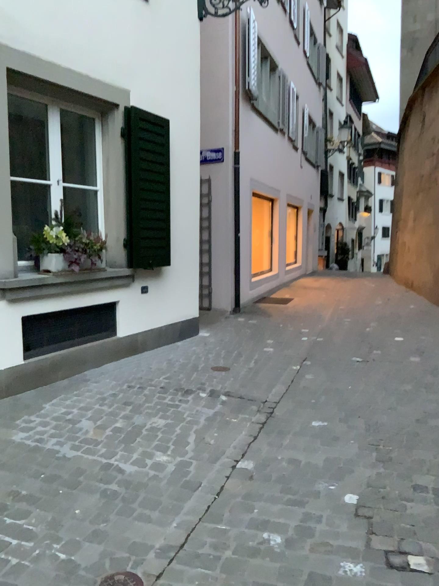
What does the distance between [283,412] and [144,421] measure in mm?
978

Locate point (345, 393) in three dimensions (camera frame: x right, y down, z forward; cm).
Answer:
(97, 82, 374)

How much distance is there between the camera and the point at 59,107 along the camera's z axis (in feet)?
13.6

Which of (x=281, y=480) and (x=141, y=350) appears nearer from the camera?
(x=281, y=480)

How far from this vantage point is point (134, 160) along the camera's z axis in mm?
4660

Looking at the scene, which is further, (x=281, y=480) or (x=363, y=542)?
(x=281, y=480)

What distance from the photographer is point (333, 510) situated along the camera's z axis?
2240 mm

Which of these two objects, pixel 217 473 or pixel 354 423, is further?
pixel 354 423

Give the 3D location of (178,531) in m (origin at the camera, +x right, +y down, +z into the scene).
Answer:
(-0.18, 1.07, 2.13)

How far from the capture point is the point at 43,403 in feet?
11.2

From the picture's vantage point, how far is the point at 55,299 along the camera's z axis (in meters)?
3.97

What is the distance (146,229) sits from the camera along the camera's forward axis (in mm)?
4848

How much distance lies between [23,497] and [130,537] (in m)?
0.61

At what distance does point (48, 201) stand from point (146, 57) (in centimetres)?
185

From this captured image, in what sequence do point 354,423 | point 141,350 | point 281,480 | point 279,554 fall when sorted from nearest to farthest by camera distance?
1. point 279,554
2. point 281,480
3. point 354,423
4. point 141,350

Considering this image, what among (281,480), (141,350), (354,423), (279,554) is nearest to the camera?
(279,554)

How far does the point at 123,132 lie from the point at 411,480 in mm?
3715

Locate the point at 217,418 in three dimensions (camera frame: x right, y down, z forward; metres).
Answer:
(-0.01, 0.90, 3.31)

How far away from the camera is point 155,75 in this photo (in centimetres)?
489

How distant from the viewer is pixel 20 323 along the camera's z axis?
12.2 ft

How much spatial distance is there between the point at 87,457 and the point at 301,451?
1228 millimetres

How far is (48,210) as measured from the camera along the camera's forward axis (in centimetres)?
400

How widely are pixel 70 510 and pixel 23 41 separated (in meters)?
3.20
